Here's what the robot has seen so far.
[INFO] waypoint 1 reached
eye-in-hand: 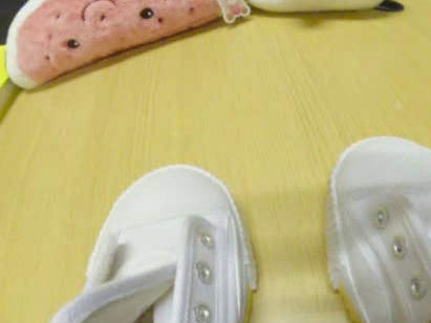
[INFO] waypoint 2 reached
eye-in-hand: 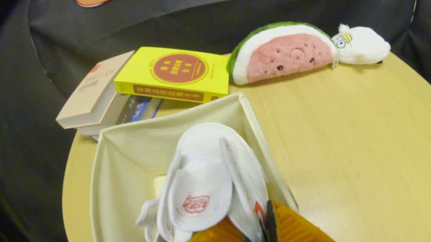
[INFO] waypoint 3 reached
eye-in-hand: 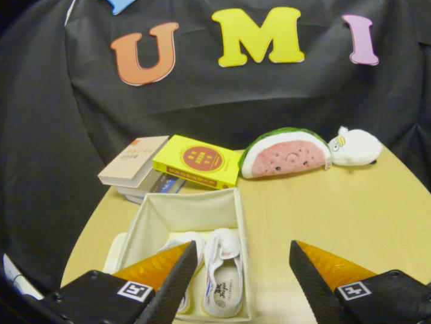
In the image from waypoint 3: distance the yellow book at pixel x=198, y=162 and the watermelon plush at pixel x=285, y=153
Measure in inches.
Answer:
10.5
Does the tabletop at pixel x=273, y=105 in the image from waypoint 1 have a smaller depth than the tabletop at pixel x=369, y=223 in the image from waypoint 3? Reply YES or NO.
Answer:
YES
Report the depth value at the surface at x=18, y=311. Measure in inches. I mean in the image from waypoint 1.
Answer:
7.2
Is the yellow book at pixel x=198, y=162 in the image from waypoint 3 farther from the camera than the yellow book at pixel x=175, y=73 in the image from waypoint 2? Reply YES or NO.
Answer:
YES
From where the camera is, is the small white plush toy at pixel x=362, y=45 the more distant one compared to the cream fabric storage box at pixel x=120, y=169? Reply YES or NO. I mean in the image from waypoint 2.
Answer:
YES
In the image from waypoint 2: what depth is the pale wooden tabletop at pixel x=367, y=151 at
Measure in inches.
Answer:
10.4
